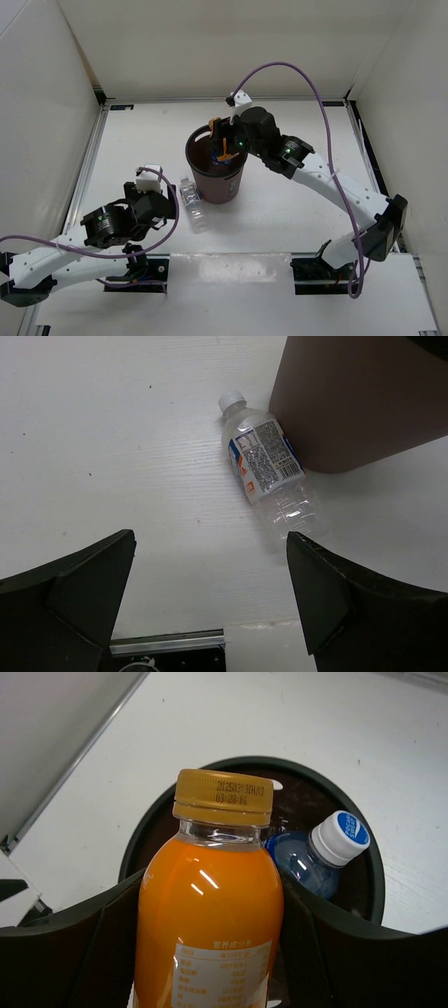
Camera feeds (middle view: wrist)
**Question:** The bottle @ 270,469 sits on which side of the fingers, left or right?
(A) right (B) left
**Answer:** A

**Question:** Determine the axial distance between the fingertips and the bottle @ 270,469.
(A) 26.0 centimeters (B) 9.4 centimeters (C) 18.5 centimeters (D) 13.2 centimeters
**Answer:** D

